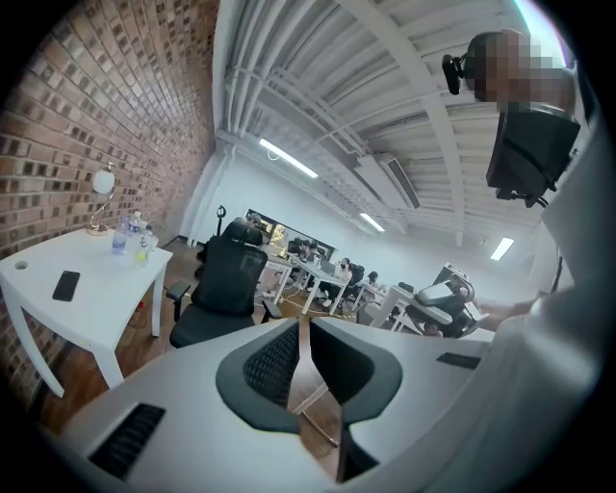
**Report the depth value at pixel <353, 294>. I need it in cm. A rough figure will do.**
354

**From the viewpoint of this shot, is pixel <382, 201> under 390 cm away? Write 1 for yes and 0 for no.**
1

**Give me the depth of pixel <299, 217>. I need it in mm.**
4178

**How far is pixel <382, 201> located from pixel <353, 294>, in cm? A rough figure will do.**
241

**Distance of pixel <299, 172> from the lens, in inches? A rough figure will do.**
131

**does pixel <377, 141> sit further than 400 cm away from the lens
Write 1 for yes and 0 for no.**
0

